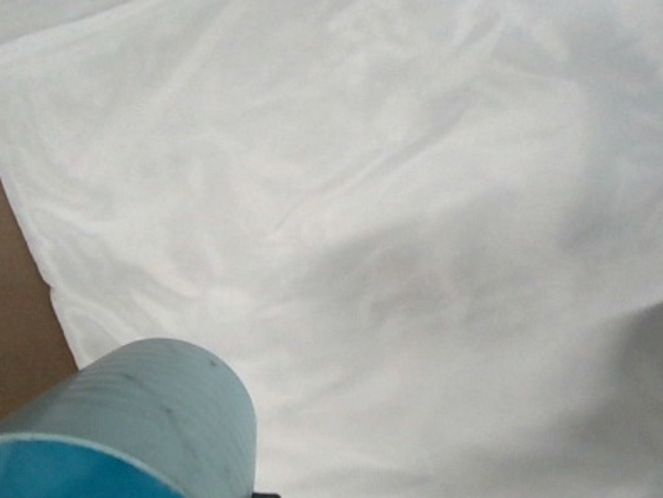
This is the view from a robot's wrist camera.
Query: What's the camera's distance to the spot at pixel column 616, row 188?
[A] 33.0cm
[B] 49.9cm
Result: [A]
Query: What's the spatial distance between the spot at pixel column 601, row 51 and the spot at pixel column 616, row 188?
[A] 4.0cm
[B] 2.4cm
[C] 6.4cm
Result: [C]
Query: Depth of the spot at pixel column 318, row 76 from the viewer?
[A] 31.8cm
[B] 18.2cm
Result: [A]
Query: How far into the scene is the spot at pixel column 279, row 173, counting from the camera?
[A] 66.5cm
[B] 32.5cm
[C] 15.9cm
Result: [B]
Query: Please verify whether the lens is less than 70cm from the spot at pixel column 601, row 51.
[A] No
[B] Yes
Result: [B]
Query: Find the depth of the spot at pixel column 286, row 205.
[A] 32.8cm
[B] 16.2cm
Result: [A]
